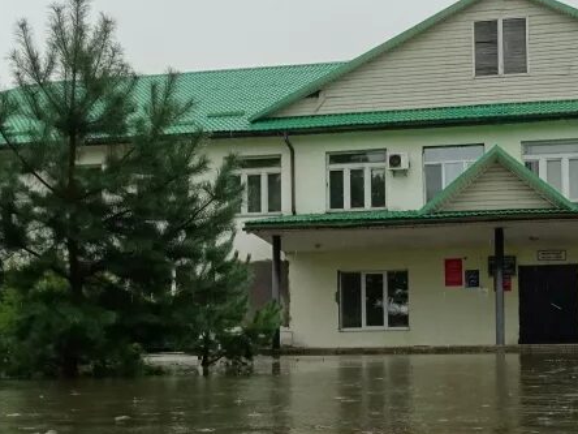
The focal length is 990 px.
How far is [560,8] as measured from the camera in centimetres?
2737

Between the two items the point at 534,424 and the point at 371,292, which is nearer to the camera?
the point at 534,424

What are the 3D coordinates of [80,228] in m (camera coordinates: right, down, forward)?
(-2.92, 0.18, 14.31)

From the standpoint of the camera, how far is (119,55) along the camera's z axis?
14.7m

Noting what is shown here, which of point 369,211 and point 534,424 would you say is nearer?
point 534,424

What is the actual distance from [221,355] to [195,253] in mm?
2417

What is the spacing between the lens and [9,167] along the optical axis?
14238mm

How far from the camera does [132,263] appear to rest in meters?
14.6

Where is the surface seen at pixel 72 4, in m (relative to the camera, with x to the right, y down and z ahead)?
(-3.00, -2.94, 14.52)

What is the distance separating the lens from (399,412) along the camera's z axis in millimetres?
8247

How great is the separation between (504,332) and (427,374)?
12.0 m

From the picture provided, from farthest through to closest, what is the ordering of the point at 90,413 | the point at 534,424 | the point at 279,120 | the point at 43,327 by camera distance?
the point at 279,120 > the point at 43,327 > the point at 90,413 > the point at 534,424

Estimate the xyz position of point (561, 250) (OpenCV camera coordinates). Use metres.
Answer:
(7.48, 0.91, 26.82)

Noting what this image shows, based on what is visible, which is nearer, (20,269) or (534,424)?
(534,424)

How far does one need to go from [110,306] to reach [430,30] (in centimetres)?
1655

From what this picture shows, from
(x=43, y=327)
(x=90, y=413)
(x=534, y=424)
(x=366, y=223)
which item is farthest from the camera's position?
(x=366, y=223)

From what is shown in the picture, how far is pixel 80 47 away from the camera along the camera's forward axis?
1451cm

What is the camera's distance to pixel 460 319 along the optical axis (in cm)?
2707

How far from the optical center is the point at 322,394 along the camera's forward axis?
1068 centimetres

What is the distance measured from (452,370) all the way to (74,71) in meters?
7.19

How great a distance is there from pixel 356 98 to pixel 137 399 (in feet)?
64.0

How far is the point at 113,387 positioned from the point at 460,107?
57.6 ft

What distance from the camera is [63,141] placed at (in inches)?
580
